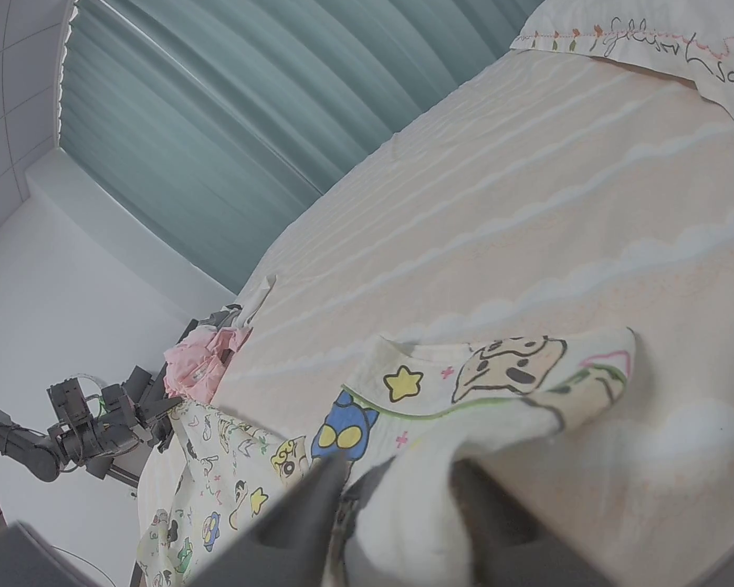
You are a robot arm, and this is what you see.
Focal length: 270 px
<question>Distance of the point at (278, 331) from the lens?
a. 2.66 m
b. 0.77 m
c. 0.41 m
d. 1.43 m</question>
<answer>c</answer>
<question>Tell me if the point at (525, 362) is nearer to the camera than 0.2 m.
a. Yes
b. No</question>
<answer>a</answer>
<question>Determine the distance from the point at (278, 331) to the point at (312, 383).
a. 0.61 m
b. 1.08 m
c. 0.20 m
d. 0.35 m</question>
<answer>c</answer>
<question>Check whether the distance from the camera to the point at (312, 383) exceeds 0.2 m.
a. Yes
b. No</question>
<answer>a</answer>
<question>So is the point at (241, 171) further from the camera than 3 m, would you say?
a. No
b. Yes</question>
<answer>a</answer>
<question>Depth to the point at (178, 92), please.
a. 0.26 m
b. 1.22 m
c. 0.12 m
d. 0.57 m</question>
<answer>b</answer>
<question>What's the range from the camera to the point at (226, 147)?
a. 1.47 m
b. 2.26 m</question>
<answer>a</answer>
